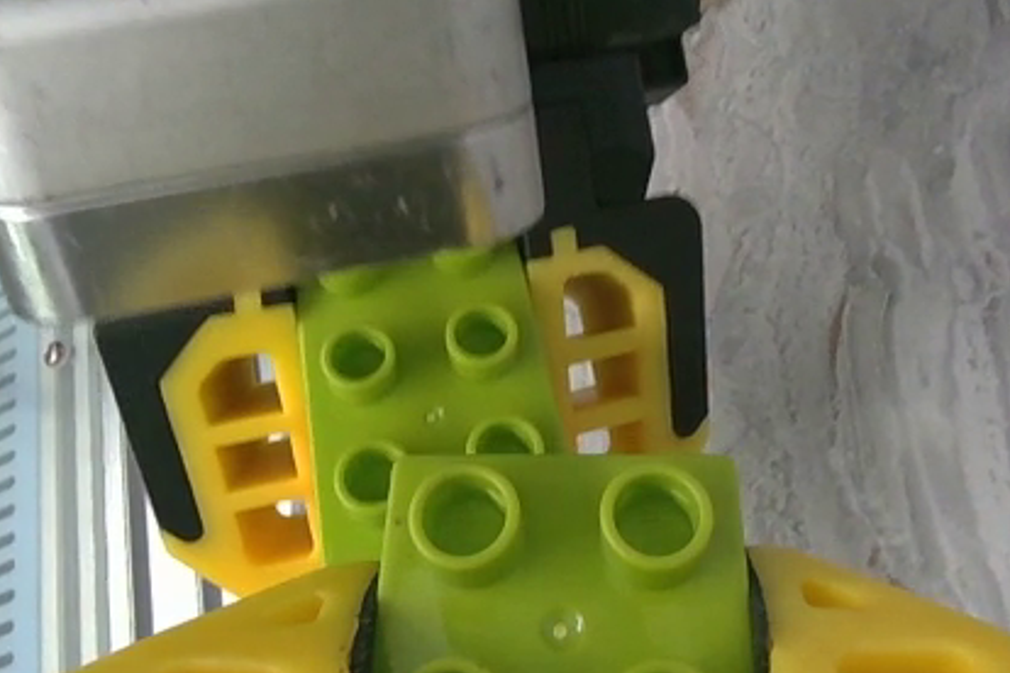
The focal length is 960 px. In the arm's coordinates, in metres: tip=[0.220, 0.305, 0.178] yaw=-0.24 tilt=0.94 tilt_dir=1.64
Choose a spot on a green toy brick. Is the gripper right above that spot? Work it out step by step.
Green toy brick: at (562, 671)
Going straight down, the gripper lands at: (558, 607)
Error right in the picture ≈ 0.006 m
Error up in the picture ≈ -0.006 m
Picture right, in the arm's axes = (cos(yaw), sin(yaw)) = (cos(-0.24), sin(-0.24)) = (0.971, -0.238)
Picture up, in the arm's axes = (-sin(yaw), cos(yaw)) = (0.238, 0.971)
Move = error right × picture right + error up × picture up = 0.006 × (0.971, -0.238) + (-0.006) × (0.238, 0.971) = (0.004, -0.007) m
Goal = tip + move = (0.220, 0.305) + (0.004, -0.007) = (0.224, 0.298) m
Distance to move = √(0.004² + (-0.007)²) = 0.008 m
Lined up (within 0.02 m)? 0.008 < 0.02, so yes
